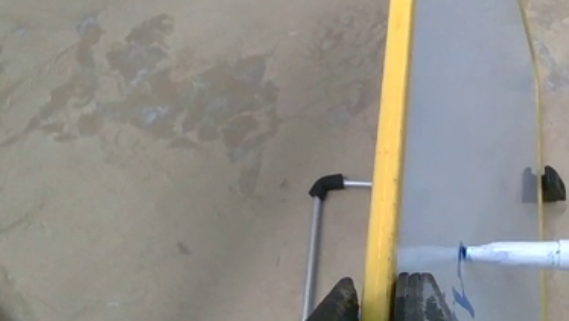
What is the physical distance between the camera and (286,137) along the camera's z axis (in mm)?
477

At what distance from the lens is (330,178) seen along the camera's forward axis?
1.492 ft

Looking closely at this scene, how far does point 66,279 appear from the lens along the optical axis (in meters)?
0.450

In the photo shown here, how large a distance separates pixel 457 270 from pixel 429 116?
49 mm

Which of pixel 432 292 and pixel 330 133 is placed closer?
pixel 432 292

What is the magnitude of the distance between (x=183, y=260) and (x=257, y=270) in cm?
4.9

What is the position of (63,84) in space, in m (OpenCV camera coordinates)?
(-0.157, -0.055, 0.521)

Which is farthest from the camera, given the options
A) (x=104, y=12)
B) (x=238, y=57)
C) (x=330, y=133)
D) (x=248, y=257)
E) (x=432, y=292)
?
(x=104, y=12)

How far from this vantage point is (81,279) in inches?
17.65

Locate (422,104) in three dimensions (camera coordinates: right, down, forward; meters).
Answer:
(0.036, -0.015, 0.167)

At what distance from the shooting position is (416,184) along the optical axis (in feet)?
0.517

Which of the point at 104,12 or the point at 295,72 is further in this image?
the point at 104,12

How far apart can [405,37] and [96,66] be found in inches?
15.84

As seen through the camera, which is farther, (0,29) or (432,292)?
(0,29)

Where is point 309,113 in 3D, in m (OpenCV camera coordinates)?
(0.020, -0.034, 0.484)

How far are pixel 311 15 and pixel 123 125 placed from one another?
16.3cm

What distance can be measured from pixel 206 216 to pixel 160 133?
75 mm

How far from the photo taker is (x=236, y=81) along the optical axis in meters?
0.505

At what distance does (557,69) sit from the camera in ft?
1.561

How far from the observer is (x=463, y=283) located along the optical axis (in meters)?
0.195

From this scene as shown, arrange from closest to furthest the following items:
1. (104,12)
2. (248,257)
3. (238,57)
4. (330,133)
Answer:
(248,257), (330,133), (238,57), (104,12)

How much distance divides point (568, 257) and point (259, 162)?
1.000 ft

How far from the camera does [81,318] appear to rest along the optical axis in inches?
17.17
